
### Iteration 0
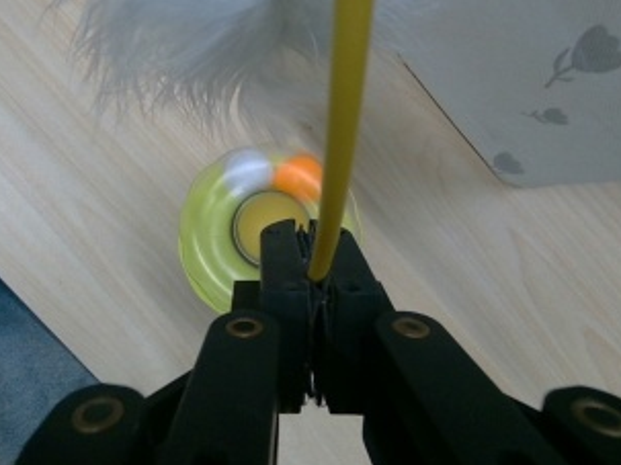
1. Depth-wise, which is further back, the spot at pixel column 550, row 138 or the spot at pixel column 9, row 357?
The spot at pixel column 9, row 357
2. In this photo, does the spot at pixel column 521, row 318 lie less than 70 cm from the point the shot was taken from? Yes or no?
Yes
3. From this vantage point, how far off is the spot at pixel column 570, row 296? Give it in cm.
31.5 cm

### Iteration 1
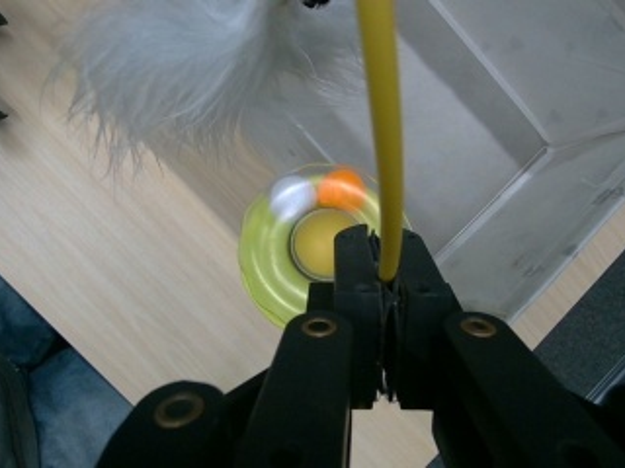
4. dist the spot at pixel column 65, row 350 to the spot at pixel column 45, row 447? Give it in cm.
12.9 cm
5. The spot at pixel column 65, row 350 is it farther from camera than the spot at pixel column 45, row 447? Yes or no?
Yes
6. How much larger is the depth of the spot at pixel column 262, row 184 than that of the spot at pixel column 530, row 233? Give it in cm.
10.3 cm
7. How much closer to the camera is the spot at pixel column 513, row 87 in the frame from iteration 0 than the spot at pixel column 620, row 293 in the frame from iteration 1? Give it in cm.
94.2 cm
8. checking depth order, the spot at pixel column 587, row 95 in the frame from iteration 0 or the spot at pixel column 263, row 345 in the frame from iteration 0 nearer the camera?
The spot at pixel column 263, row 345 in the frame from iteration 0
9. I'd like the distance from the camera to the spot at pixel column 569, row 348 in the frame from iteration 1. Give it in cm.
115.3 cm
